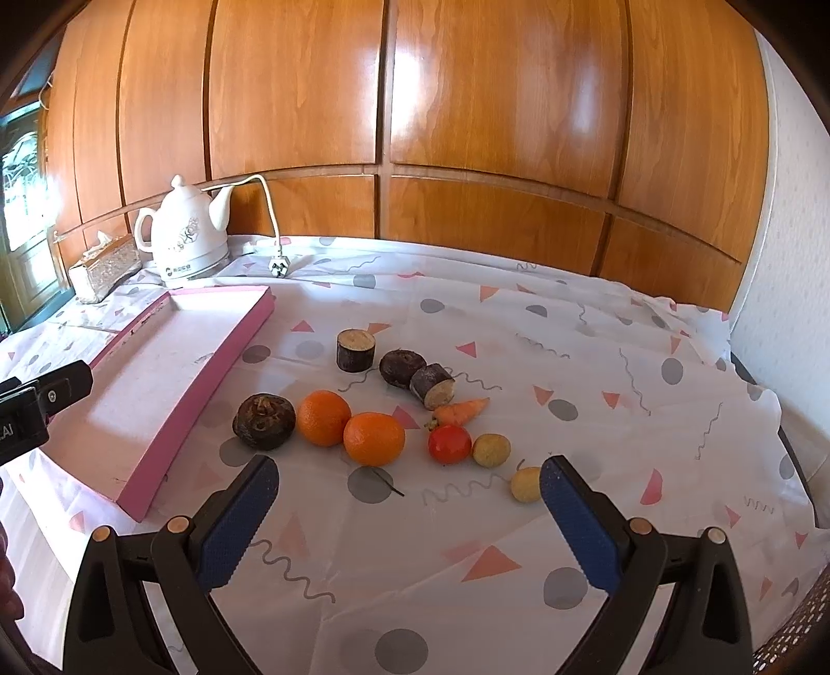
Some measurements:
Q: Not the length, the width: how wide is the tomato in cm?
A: 3.0 centimetres
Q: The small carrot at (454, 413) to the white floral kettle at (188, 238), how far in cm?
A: 49.9 centimetres
